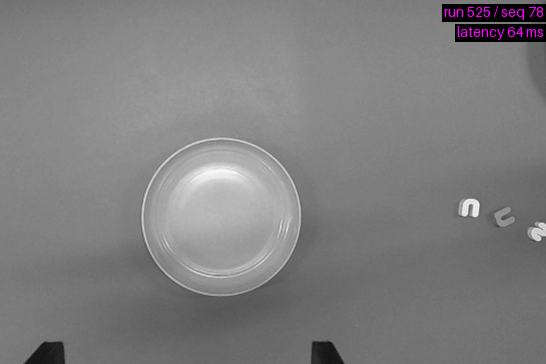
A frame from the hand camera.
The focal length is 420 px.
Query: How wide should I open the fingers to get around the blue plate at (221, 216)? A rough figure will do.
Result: 20cm
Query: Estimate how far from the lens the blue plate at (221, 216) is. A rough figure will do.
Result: 54cm
